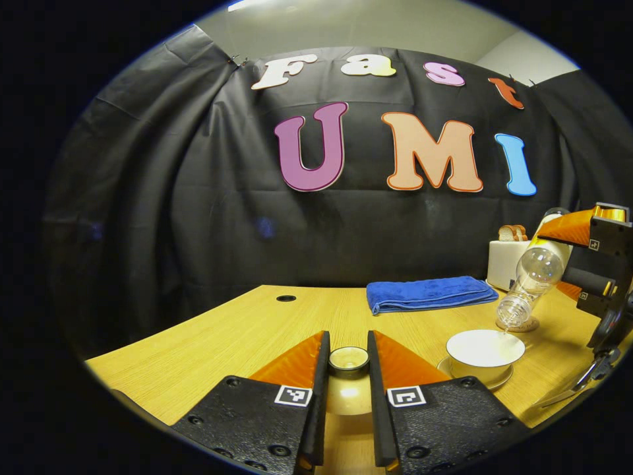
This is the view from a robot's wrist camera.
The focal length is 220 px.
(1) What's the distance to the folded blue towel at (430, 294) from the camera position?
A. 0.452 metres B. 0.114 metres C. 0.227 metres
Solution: A
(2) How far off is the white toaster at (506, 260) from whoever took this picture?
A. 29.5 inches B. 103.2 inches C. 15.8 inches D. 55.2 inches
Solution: C
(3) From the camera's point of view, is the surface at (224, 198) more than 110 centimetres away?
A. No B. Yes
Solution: A
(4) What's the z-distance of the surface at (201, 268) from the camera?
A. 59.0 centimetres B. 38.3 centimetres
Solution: A
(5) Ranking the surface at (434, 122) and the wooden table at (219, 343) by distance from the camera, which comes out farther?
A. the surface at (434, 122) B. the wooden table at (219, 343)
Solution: A
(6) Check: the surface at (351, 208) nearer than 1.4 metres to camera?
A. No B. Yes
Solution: B
